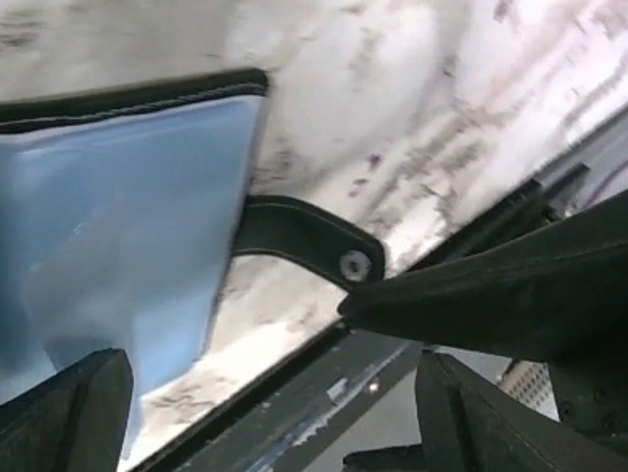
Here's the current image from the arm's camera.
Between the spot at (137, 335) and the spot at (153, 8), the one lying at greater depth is the spot at (137, 335).
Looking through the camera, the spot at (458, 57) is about 24.8 centimeters away.
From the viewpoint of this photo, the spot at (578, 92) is 41.3 centimeters away.
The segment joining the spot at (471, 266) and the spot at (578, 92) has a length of 29.2 centimeters.
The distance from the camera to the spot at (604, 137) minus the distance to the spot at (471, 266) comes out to 38.7 centimeters.
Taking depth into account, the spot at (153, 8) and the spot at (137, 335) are 8.4 centimeters apart.
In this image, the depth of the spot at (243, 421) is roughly 29.4 centimeters.
